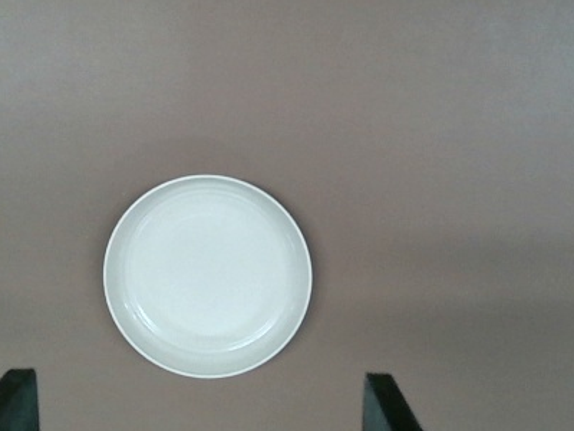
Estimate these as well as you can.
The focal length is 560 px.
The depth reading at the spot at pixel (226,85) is 52.2 cm.
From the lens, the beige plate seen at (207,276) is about 54.7 cm away.
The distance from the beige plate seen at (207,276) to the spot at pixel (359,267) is 15.0 cm.
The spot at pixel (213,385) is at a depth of 57.2 cm.
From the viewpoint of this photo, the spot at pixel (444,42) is 52.5 cm away.
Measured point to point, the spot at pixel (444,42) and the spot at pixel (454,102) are 5.7 cm apart.
